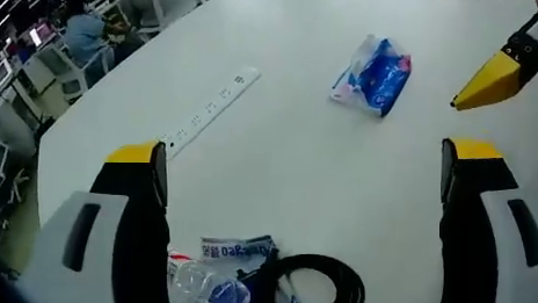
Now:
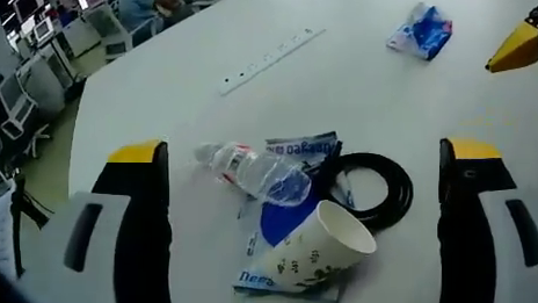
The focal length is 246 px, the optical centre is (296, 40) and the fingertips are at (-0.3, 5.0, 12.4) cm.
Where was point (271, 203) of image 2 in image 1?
out of view
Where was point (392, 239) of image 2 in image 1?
out of view
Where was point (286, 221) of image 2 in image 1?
out of view
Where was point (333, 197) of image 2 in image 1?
out of view
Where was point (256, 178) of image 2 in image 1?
[193, 289]
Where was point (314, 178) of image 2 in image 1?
[253, 287]
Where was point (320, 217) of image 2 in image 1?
out of view
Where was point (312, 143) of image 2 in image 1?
[246, 246]
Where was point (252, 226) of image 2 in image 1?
out of view
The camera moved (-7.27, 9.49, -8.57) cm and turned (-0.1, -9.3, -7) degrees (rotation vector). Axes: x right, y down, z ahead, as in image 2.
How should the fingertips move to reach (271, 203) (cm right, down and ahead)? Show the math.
Match in image 1: out of view, so can't triangulate
Estimated depth ≈ 23.5 cm
Right of the camera ≈ -2.9 cm
Down from the camera ≈ 18.6 cm
From the fingertips = (right, down, depth) - fingertips = (-2.9, 18.6, 23.5) - (-0.3, 5.0, 12.4) = (-2.6, 13.6, 11.1) cm
Between the fingers? no
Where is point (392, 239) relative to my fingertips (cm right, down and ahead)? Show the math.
Match in image 1: out of view, so can't triangulate
Estimated depth ≈ 17.8 cm
Right of the camera ≈ 9.9 cm
Down from the camera ≈ 20.7 cm
From the fingertips = (right, down, depth) - fingertips = (9.9, 20.7, 17.8) - (-0.3, 5.0, 12.4) = (10.2, 15.7, 5.4) cm
Between the fingers? no
